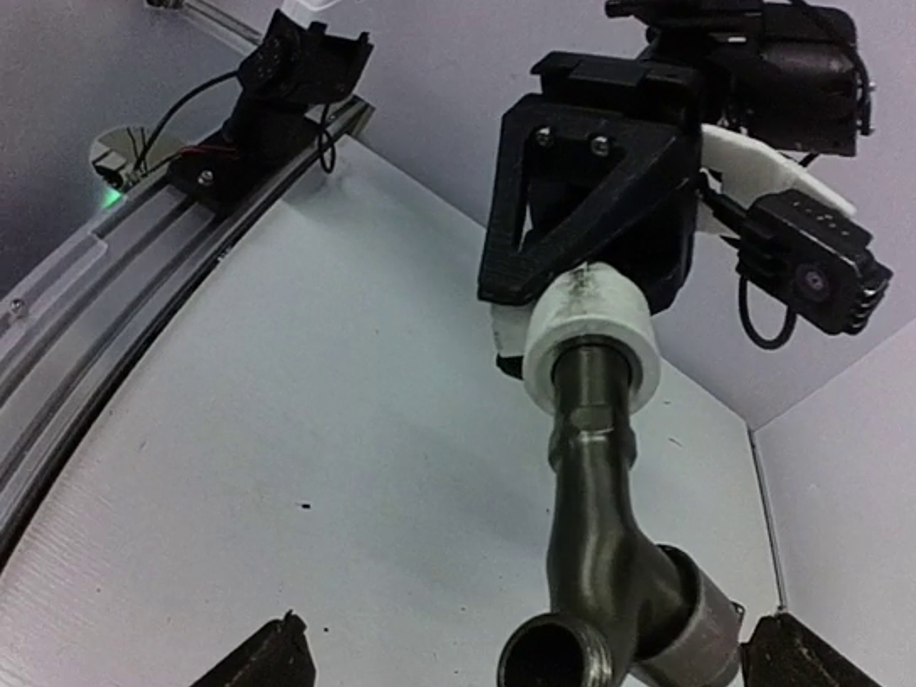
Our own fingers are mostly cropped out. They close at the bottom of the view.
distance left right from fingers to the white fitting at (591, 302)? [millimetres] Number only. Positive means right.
15

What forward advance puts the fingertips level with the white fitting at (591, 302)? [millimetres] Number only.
81

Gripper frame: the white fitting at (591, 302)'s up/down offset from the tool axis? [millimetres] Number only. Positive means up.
35

